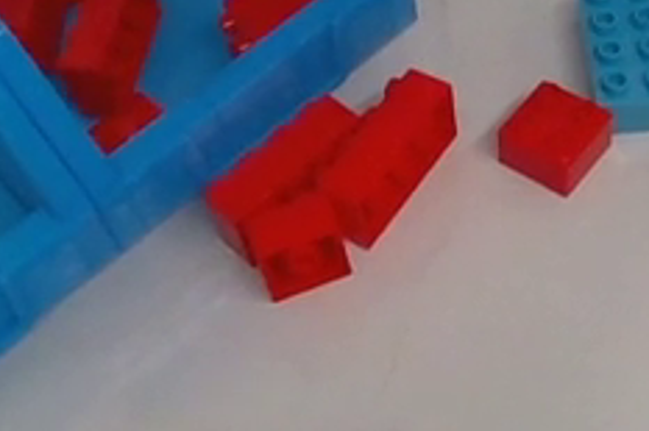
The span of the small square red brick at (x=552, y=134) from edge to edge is 0.036 m.
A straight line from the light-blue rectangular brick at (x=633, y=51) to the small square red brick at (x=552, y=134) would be 0.052 m long.
